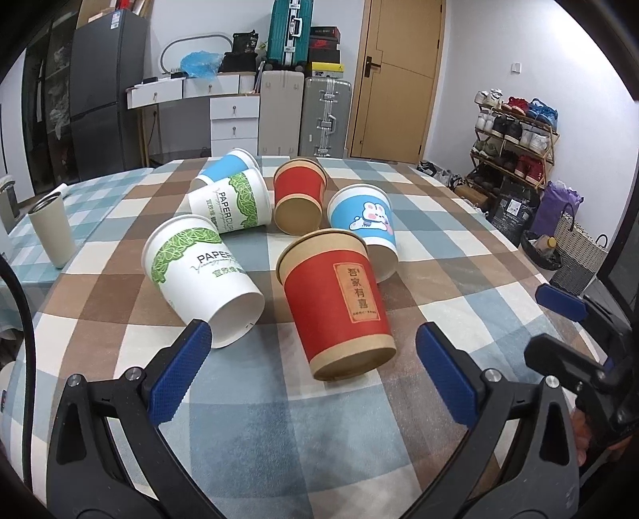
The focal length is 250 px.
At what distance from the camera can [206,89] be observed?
136.1cm

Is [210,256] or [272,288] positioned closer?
[210,256]

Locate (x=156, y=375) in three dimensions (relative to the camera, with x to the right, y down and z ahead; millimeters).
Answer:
(-53, 40, 62)

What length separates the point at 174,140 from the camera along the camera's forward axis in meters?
2.061

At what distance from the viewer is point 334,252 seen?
169mm

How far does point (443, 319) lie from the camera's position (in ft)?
0.745

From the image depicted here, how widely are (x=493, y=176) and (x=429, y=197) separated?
1992 millimetres

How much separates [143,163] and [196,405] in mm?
2668

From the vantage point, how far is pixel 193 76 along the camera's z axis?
1258 millimetres

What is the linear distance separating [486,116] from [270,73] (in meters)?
1.893

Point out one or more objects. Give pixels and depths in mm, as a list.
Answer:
- red cup [338,303]: 149 mm
- bunny cup [368,223]: 233 mm
- white cup [201,275]: 160 mm

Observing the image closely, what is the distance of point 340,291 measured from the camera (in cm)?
15.3

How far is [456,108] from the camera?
7.063 feet

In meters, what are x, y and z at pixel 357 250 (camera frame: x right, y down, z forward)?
(0.031, -0.003, 0.177)

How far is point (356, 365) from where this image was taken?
0.147 m

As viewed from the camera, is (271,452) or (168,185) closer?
(271,452)

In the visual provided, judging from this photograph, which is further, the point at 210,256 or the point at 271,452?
the point at 210,256

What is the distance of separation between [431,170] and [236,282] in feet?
10.244
